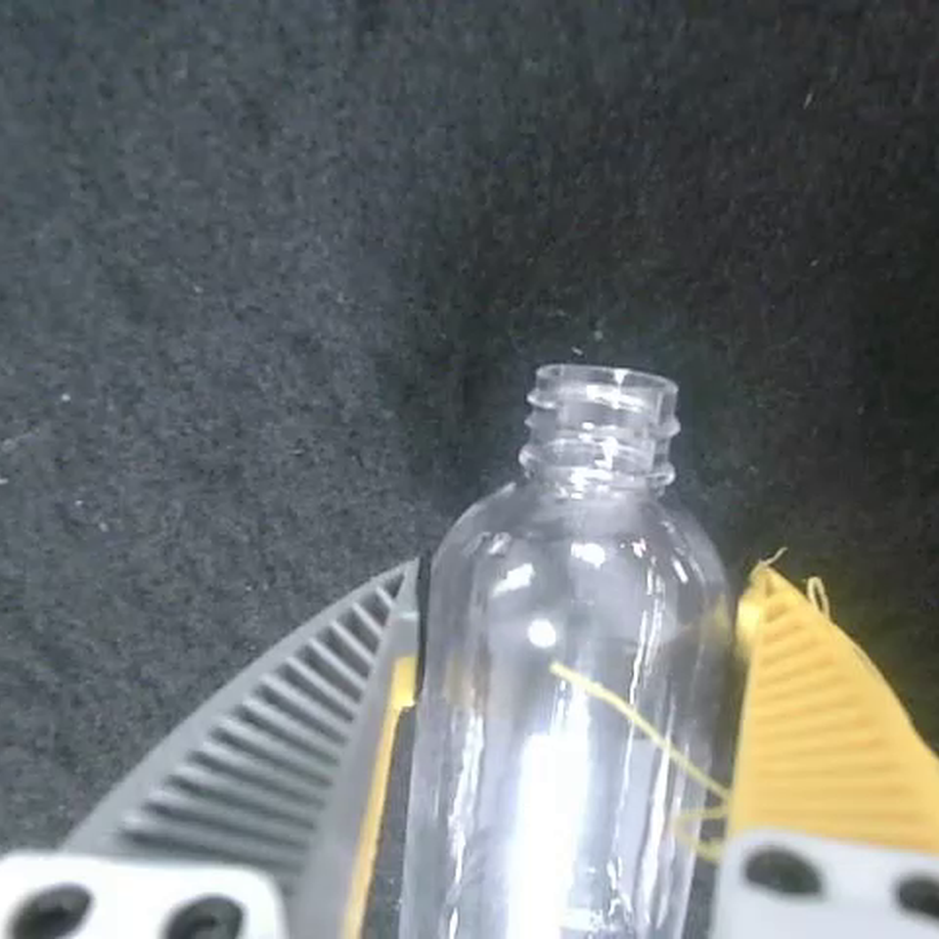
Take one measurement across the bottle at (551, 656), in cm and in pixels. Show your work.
Physical size ≈ 4.0 cm
Endpoints: (427, 644), (725, 675)
Size in the image = √((725 - 427)² + (675 - 644)²) = 300 px
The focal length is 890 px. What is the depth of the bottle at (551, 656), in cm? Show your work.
Distance from the camera = focal length × physical size / size in the image = 890 × 4.0 / 300 = 11.9 cm
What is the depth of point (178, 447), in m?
0.142
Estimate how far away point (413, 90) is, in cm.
12.2
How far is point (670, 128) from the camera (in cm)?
12.4
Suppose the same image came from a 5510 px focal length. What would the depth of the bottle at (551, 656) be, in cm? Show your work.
Distance from the camera = focal length × physical size / size in the image = 5510 × 4.0 / 300 = 73.5 cm
